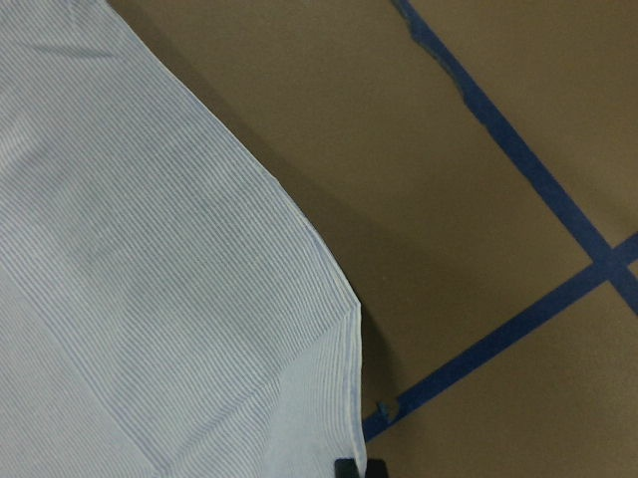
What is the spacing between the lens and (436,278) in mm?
222

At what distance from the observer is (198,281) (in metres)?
0.237

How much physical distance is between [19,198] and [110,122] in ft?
0.221

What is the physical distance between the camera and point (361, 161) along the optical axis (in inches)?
9.00

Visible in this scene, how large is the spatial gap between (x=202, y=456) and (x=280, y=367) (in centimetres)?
6.0

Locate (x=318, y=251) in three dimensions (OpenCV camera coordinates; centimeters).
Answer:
(-0.1, 0.7, 22.6)

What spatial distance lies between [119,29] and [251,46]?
76 millimetres

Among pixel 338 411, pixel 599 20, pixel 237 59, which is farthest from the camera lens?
pixel 237 59

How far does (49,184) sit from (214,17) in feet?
0.422

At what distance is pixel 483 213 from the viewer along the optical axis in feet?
0.713

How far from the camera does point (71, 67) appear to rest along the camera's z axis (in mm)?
256

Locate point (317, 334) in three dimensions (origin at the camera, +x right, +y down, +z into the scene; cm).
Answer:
(-0.1, 4.6, 21.9)

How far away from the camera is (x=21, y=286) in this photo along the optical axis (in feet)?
0.835

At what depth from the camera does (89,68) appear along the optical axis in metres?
0.254

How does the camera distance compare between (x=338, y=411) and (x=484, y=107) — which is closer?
(x=338, y=411)

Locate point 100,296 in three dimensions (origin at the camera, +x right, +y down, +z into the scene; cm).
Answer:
(-11.8, 3.2, 24.7)

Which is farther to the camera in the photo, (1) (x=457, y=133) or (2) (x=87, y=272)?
(2) (x=87, y=272)

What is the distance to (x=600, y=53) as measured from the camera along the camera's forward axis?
0.680 feet

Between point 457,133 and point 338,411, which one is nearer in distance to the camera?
point 338,411

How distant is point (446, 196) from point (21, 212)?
0.750ft

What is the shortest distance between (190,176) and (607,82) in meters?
0.203

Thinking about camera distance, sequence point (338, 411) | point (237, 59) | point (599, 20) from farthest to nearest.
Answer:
point (237, 59), point (599, 20), point (338, 411)

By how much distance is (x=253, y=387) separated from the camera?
225mm
